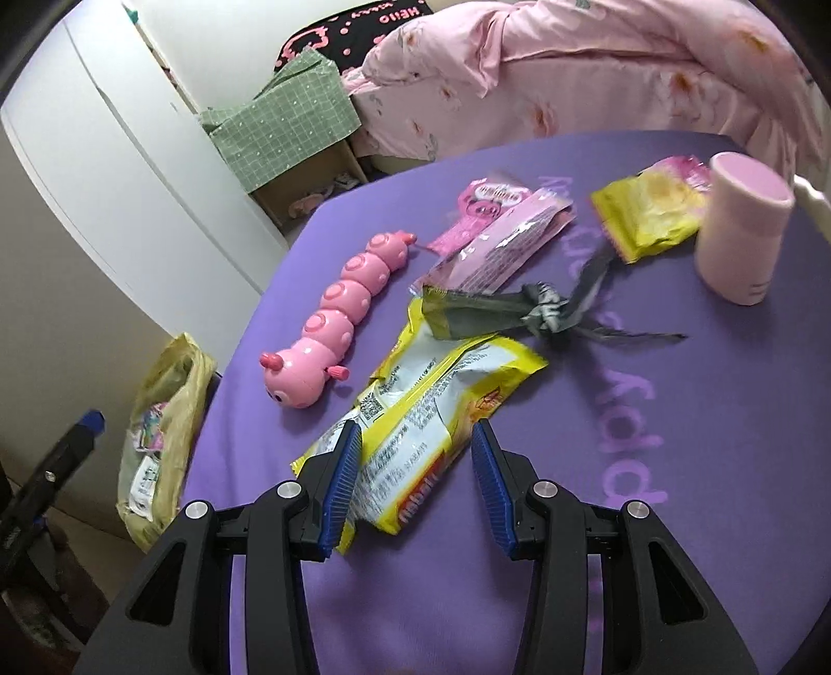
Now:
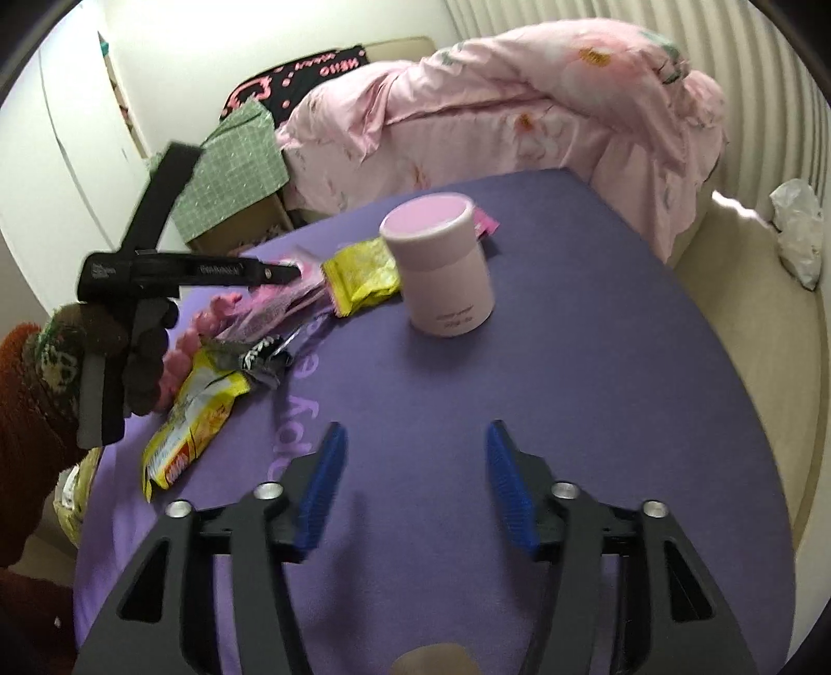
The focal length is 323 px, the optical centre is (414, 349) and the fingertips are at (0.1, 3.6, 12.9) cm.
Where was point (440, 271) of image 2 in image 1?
[769, 239]
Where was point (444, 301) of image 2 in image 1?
[762, 270]
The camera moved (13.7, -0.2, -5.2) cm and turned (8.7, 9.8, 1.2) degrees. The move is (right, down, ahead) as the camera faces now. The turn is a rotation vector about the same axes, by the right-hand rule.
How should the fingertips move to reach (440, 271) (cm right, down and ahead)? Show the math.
Same point in image 1: (769, 239)
Lens distortion: too large to triangulate
Depth ≈ 15.3 cm
Right of the camera = (x − centre x) × depth / focal length = (440 − 414) × 15.3 / 323 = 1.2 cm
Down from the camera = (y − centre y) × depth / focal length = (271 − 349) × 15.3 / 323 = -3.7 cm
Offset = (right, down, depth) − fingertips = (1.2, -3.7, 15.3) − (0.1, 3.6, 12.9) = (1.1, -7.3, 2.4) cm
Would closing now pinch that exact spot? no
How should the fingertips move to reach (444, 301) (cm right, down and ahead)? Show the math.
Same point in image 1: (762, 270)
Lens distortion: too large to triangulate
Depth ≈ 16.5 cm
Right of the camera = (x − centre x) × depth / focal length = (444 − 414) × 16.5 / 323 = 1.5 cm
Down from the camera = (y − centre y) × depth / focal length = (301 − 349) × 16.5 / 323 = -2.5 cm
Offset = (right, down, depth) − fingertips = (1.5, -2.5, 16.5) − (0.1, 3.6, 12.9) = (1.4, -6.1, 3.6) cm
Would closing now pinch that exact spot? no
